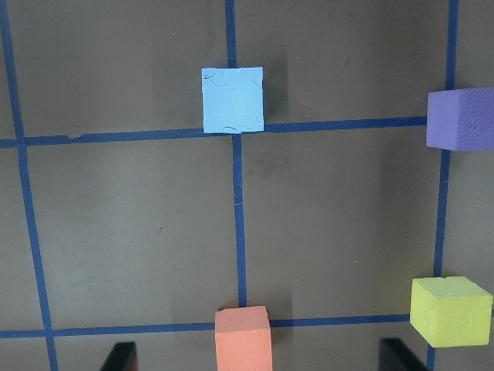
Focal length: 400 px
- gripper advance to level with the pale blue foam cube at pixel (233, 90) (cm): 24
